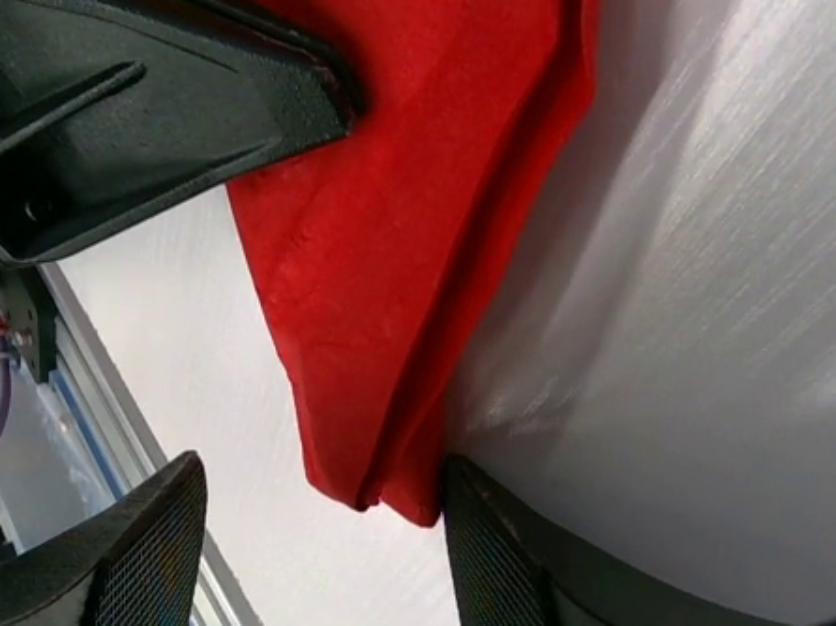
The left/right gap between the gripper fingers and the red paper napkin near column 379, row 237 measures 1.0 cm to the right.
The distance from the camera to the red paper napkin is 12.5 cm.
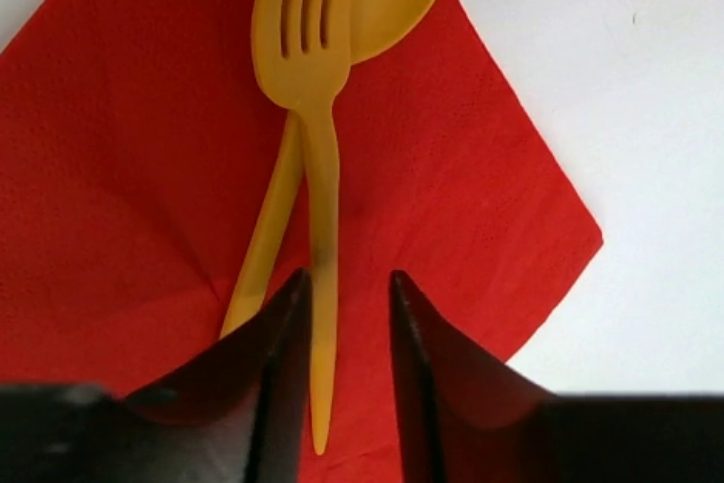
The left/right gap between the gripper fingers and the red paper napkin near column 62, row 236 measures 6.0 cm to the left.
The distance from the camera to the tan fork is 12.0 cm.
